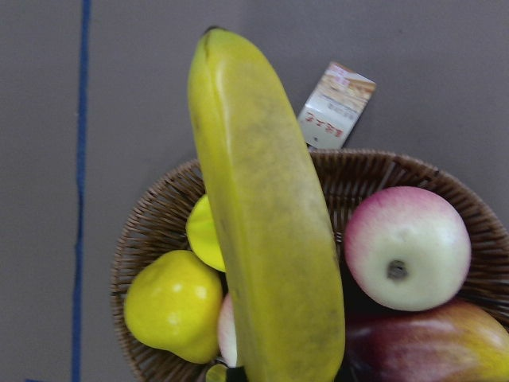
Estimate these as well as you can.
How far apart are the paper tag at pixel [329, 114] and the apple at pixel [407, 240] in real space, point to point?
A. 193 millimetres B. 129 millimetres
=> B. 129 millimetres
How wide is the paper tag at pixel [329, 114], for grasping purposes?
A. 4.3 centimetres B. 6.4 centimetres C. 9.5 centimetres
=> A. 4.3 centimetres
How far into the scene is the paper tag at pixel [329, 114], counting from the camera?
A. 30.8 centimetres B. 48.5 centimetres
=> A. 30.8 centimetres
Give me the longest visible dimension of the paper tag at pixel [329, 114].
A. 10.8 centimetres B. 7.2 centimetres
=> B. 7.2 centimetres
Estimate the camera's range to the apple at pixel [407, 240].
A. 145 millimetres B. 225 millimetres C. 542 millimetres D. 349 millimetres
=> B. 225 millimetres
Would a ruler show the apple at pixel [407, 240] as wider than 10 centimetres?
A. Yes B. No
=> B. No
